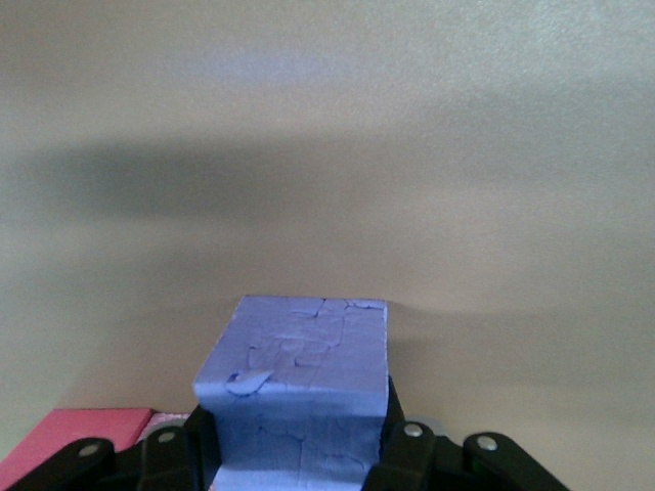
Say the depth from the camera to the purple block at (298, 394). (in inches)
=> 4.8 inches.
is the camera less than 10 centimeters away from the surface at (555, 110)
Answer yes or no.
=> No.
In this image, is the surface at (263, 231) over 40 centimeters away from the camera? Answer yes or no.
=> No.
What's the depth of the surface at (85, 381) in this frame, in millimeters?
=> 202 millimeters.
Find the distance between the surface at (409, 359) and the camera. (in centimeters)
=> 17.5 centimeters.
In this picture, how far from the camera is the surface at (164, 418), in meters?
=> 0.203 meters.
